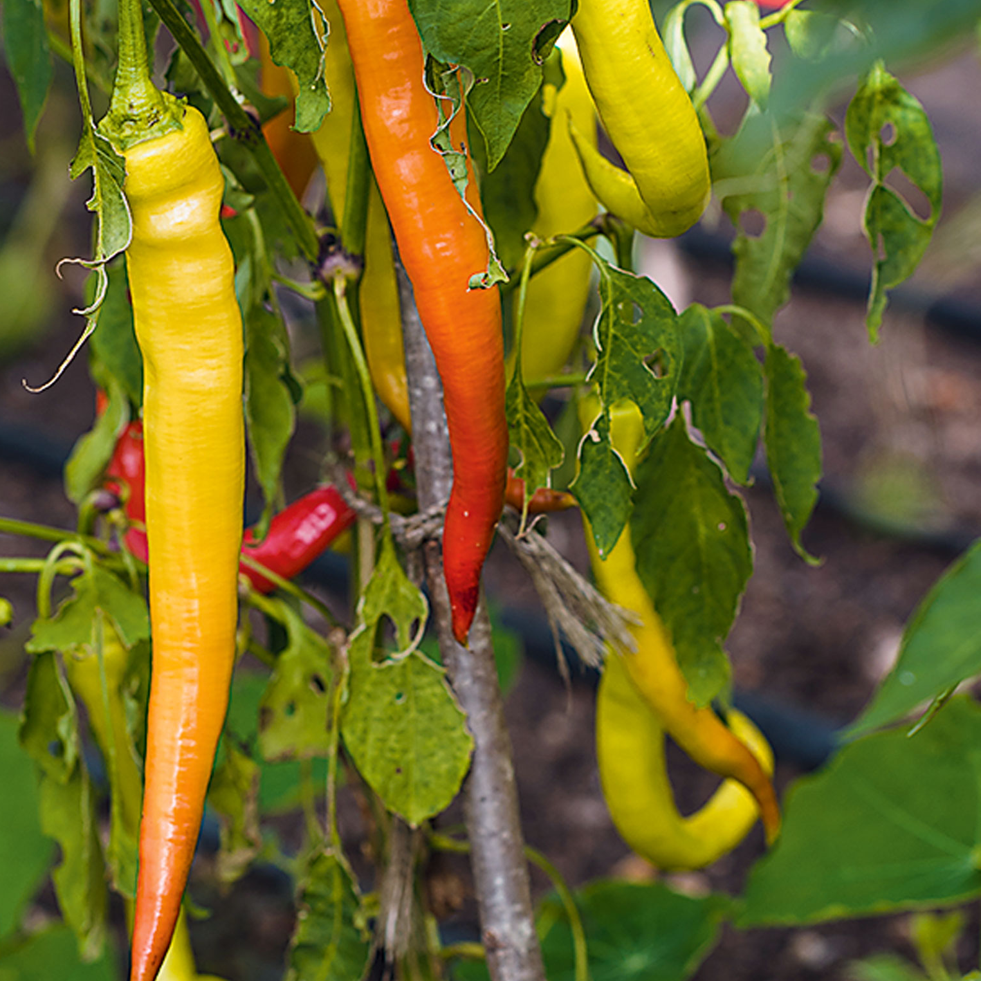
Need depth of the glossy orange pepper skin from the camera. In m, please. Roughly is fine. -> Roughly 0.44 m.
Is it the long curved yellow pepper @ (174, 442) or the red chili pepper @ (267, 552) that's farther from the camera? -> The red chili pepper.
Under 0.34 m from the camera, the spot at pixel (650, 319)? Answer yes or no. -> No.
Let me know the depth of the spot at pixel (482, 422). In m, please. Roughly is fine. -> Roughly 0.45 m.
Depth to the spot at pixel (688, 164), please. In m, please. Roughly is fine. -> Roughly 0.42 m.
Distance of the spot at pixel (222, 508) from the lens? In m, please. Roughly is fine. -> Roughly 0.44 m.
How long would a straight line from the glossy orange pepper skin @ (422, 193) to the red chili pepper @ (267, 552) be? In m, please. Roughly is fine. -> Roughly 0.15 m.
